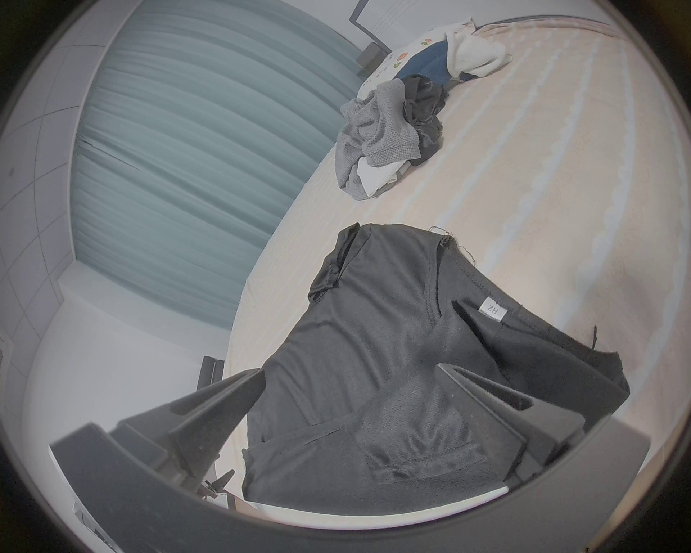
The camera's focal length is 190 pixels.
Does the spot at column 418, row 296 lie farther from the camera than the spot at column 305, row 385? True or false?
false
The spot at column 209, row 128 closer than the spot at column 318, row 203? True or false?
false
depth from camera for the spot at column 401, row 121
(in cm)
Somewhere near 25.0 cm.
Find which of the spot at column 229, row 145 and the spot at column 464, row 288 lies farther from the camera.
The spot at column 229, row 145 is the more distant one.
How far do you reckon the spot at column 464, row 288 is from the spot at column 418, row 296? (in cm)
About 4.6 cm, straight-line.
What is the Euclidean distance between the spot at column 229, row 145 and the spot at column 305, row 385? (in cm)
Somewhere around 164.3 cm.
